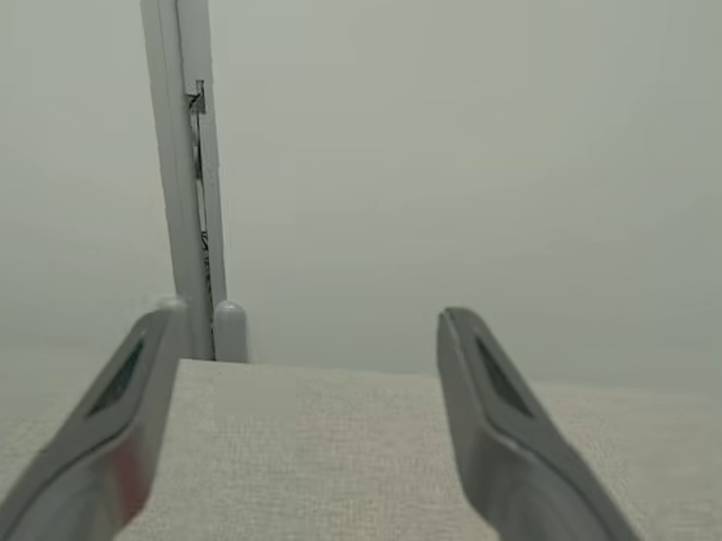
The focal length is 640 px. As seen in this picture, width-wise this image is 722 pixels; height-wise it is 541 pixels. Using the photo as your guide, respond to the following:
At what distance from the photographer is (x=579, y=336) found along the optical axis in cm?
75.3

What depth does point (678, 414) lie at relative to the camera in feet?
1.383

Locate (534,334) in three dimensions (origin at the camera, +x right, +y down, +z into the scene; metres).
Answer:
(0.195, 0.072, 0.754)

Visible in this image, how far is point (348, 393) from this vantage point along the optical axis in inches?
16.22

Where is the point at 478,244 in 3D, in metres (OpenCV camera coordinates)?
(0.124, -0.029, 0.709)

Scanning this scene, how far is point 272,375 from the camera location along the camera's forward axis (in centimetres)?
42.7

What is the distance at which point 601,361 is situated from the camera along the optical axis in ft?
2.512

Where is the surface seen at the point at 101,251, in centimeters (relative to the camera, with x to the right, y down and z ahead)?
(-30.8, -2.4, 72.9)

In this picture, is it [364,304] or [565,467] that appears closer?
[565,467]

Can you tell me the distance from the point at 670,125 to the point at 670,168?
0.143 feet

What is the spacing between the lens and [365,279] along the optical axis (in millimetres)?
732

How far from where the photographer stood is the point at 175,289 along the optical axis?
0.748 metres

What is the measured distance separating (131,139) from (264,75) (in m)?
0.164

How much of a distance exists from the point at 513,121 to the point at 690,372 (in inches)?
14.42

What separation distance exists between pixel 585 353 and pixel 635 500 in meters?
0.433

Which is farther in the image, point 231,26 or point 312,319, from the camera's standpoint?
point 312,319

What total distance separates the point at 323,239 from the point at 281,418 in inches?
13.96

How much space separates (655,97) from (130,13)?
20.46 inches

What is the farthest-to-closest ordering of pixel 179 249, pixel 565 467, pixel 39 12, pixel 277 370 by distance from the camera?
pixel 179 249 > pixel 39 12 > pixel 277 370 > pixel 565 467

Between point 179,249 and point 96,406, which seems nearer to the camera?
point 96,406

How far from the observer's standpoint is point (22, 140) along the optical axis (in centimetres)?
67.5

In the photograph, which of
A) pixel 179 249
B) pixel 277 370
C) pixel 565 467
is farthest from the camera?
pixel 179 249

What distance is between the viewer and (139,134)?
670mm
